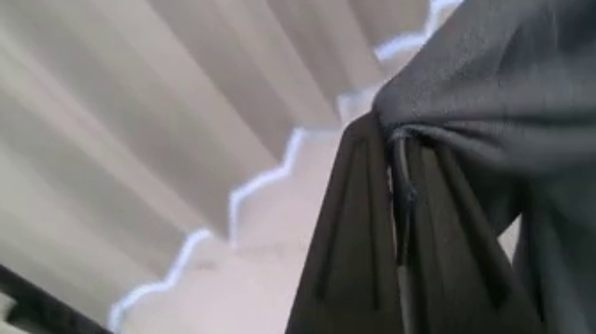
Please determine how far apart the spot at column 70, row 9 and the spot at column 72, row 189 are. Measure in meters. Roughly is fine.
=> 0.4 m
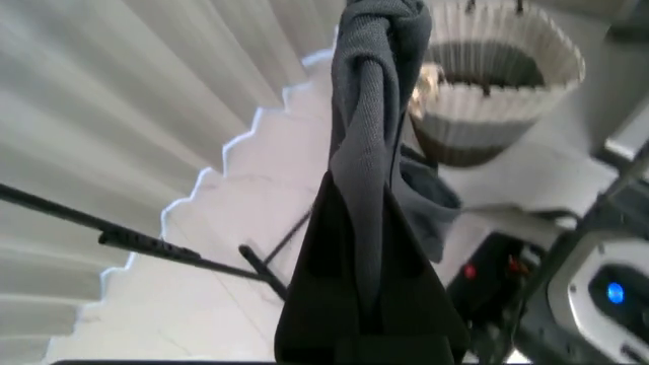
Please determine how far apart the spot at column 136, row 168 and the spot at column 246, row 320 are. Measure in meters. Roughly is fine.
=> 0.7 m
